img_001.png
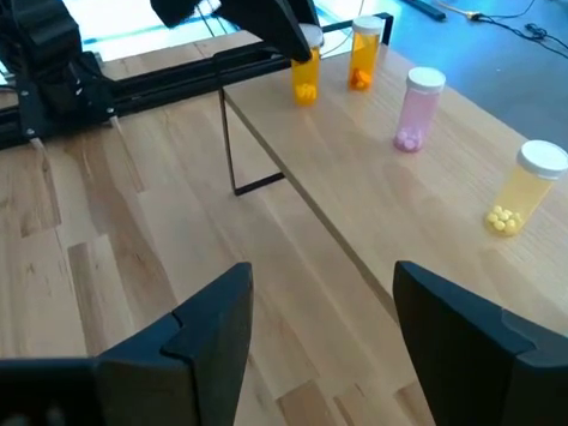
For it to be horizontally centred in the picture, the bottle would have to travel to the left.
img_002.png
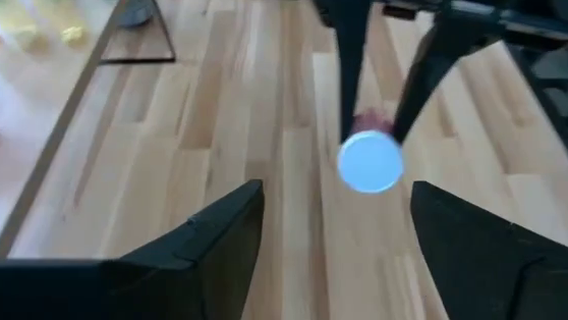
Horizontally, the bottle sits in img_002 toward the left.
